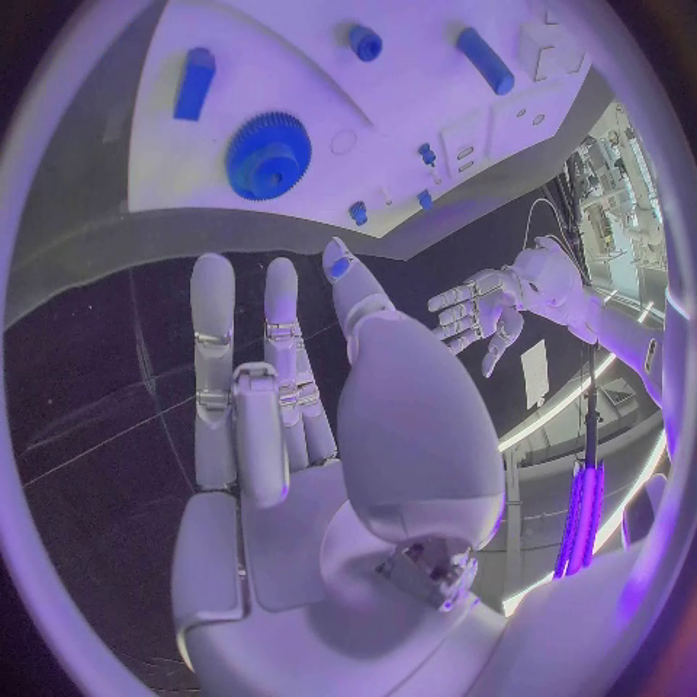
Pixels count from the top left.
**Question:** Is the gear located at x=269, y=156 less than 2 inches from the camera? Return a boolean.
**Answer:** false

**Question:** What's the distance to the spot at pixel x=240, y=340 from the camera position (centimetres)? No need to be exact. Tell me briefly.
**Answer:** The spot at pixel x=240, y=340 sits 63 centimetres from the camera.

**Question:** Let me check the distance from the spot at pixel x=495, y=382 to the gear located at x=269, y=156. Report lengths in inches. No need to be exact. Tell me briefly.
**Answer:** Going straight from the spot at pixel x=495, y=382 to the gear located at x=269, y=156 covers 50 inches.

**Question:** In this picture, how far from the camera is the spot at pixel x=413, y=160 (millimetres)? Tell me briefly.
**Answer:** The depth of the spot at pixel x=413, y=160 is 180 millimetres.

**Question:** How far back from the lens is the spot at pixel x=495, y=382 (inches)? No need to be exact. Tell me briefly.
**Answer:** In camera coordinates, the spot at pixel x=495, y=382 has a depth of 36 inches.

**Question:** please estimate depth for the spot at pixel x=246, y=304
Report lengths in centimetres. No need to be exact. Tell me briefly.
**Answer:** In camera coordinates, the spot at pixel x=246, y=304 has a depth of 66 centimetres.

